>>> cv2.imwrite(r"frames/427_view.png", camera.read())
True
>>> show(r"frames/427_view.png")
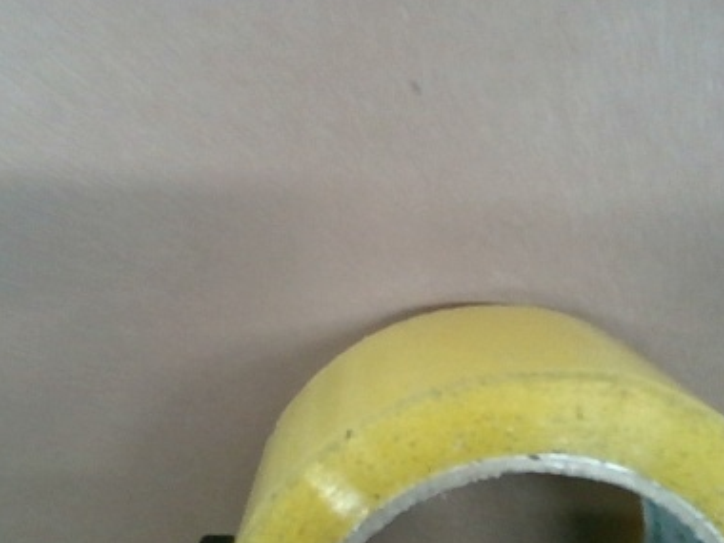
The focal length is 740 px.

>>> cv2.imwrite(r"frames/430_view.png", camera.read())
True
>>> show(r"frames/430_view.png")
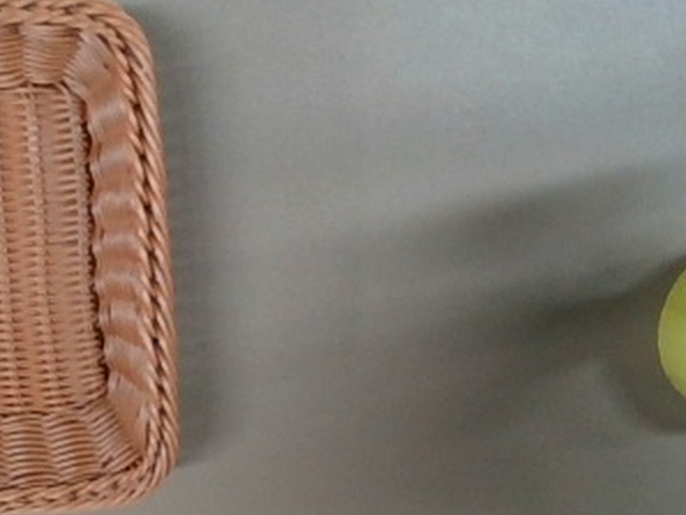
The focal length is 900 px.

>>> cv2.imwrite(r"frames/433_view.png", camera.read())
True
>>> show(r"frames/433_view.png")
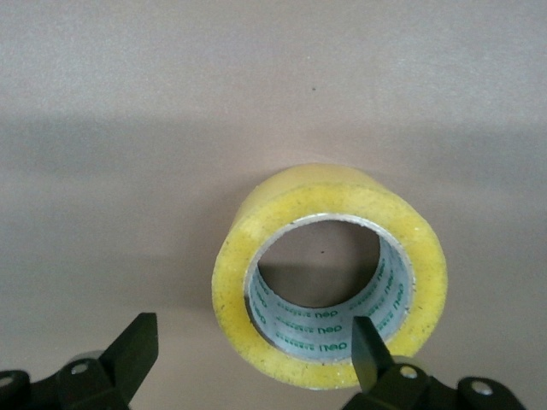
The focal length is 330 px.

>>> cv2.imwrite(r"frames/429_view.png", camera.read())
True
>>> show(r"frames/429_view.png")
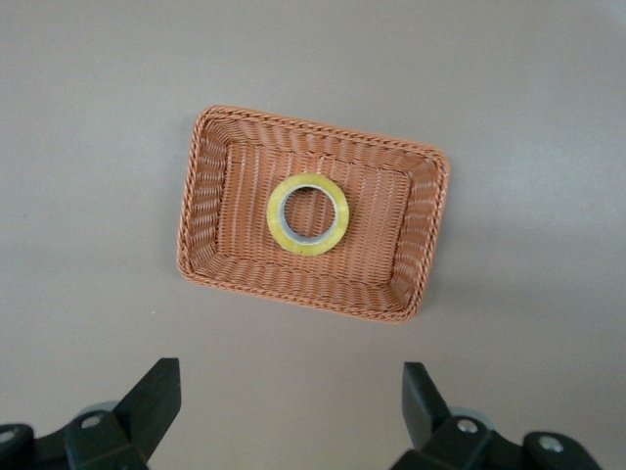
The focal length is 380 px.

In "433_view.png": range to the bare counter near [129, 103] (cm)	17.7
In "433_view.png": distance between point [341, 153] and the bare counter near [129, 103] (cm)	11.8
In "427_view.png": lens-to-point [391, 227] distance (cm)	16.9
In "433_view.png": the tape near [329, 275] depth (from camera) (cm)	20.5
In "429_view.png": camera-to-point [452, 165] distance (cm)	55.6
